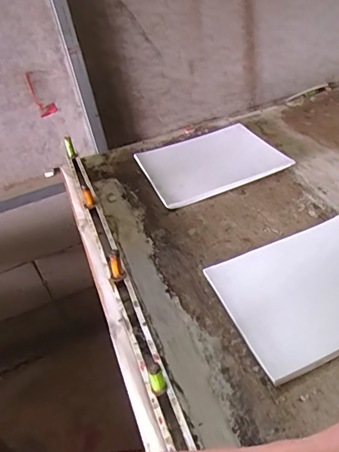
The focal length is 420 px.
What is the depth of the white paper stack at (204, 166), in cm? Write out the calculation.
Opposite edges: (157, 196), (289, 157)
Actual size: about 28.8 cm
Size in the image = sqrt((289 - 157)^2 + (196 - 157)^2) = 138 px
Depth = focal length * actual size / size in the image = 420 * 28.8 / 138 = 87.7 cm
